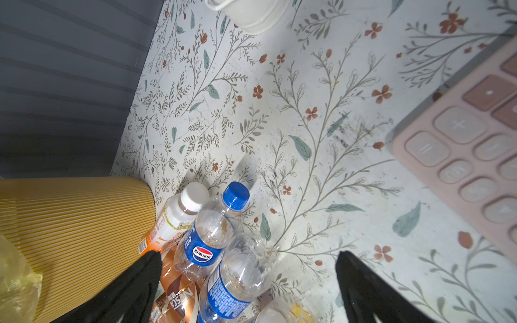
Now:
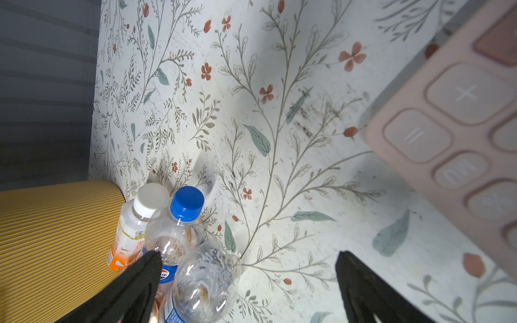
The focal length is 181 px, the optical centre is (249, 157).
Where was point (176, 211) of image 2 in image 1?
[229, 200]
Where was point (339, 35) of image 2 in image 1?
[373, 79]
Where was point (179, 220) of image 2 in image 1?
[230, 207]
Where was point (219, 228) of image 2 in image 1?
[255, 220]
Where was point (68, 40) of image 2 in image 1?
[121, 52]
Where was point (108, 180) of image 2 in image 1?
[135, 177]
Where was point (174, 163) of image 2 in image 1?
[215, 163]
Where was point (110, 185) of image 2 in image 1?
[138, 182]
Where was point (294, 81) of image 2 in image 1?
[336, 106]
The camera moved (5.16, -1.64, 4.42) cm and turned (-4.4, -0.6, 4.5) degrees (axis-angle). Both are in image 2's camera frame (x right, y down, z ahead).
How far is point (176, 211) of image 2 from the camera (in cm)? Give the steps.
Same point in image 1: (229, 200)
Lens distortion: small
Without the rotation = (229, 200) rotated by (4.4, 0.6, -4.5) degrees = (234, 187)
Shift in x = 234 - 176 = 58 px
Pixels from centre = 234 - 249 = -15 px
Depth = (focal length × move right - pixels from centre × move ahead) / shift = (181 × 5.16 - (-15) × 4.42) / 58 = (933.96 - (-66.3)) / 58 = 1000.26 / 58 = 17.2 cm
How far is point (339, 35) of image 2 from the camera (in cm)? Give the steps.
Same point in image 1: (373, 79)
Lens distortion: small, but non-square pixels can throw off triangulation
Depth ≈ 11.2 cm
